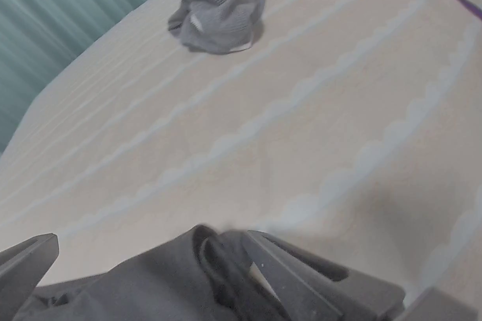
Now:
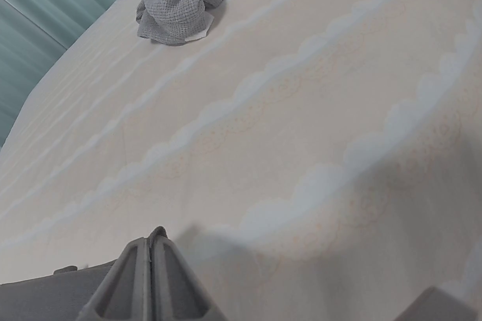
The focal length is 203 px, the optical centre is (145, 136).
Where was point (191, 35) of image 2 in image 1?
[236, 46]
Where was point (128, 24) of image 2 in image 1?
[155, 34]
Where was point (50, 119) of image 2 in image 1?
[72, 121]
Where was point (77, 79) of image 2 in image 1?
[101, 84]
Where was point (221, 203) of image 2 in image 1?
[299, 176]
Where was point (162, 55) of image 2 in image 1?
[207, 62]
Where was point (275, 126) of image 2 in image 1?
[330, 117]
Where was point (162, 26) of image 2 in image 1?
[209, 36]
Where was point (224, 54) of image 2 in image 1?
[273, 63]
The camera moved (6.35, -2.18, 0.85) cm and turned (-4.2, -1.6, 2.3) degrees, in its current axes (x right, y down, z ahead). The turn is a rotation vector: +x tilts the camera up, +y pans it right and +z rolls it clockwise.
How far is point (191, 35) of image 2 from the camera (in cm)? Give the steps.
In image 1: (236, 46)
Lens distortion: too large to triangulate
Depth by eye ≈ 20.1 cm
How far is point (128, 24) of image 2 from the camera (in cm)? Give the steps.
In image 1: (155, 34)
Lens distortion: too large to triangulate
Depth by eye ≈ 43.3 cm
